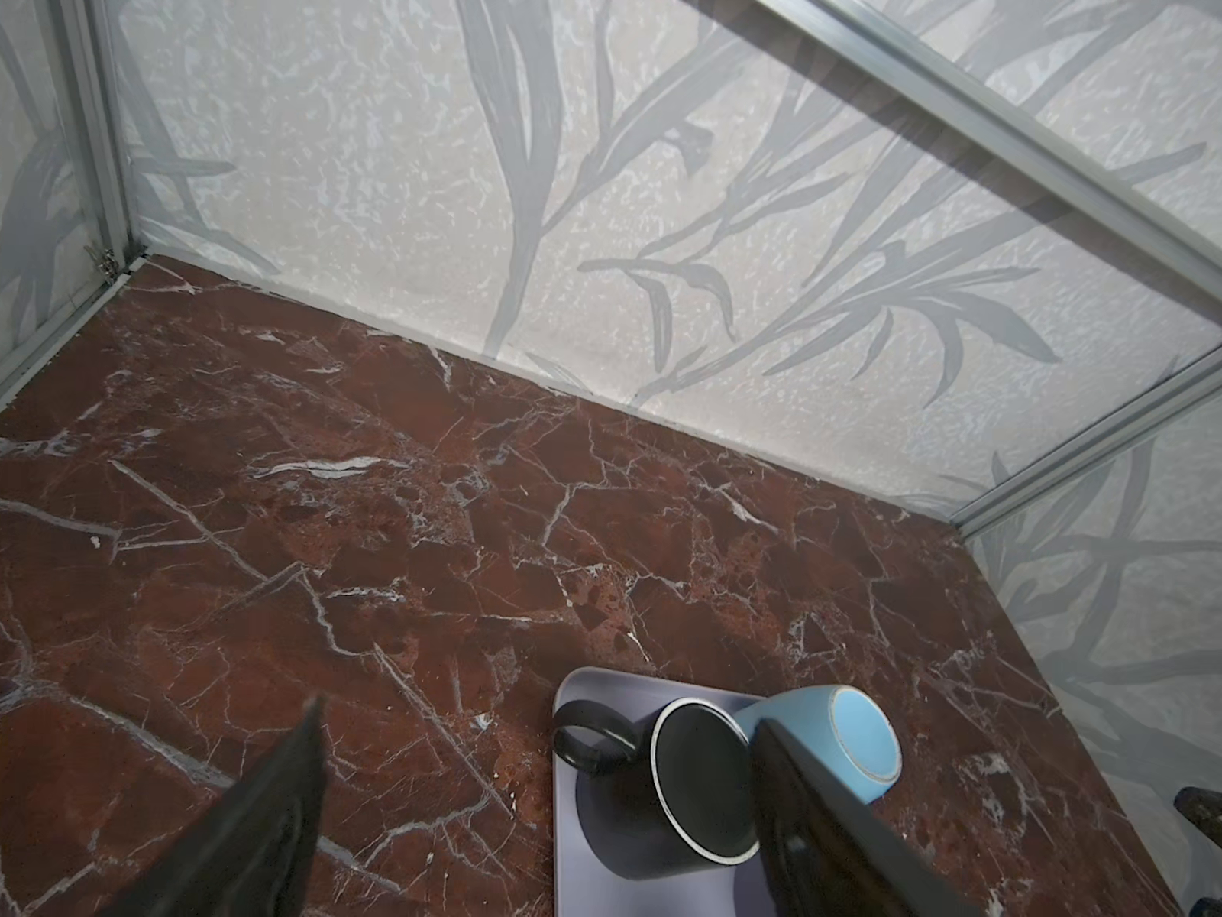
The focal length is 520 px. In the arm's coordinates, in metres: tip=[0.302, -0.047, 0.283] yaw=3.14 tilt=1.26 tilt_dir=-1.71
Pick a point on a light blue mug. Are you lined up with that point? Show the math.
Light blue mug: pixel (832, 717)
Where the gripper would land if it went straight down: (338, 900)
Offset right in the picture ≈ 0.285 m
Offset up in the picture ≈ 0.089 m
Picture right, in the arm's axes = (cos(yaw), sin(yaw)) = (cos(3.14), sin(3.14)) = (-1.000, 0.002)
Picture up, in the arm's axes = (-sin(yaw), cos(yaw)) = (-0.002, -1.000)
Move = offset right × picture right + offset up × picture up = 0.285 × (-1.000, 0.002) + 0.089 × (-0.002, -1.000) = (-0.285, -0.088) m
New position = tip + move = (0.302, -0.047) + (-0.285, -0.088) = (0.017, -0.135) m
Length of the move = √((-0.285)² + (-0.088)²) = 0.298 m
Lined up (within 0.02 m)? 0.298 ≥ 0.02, so no
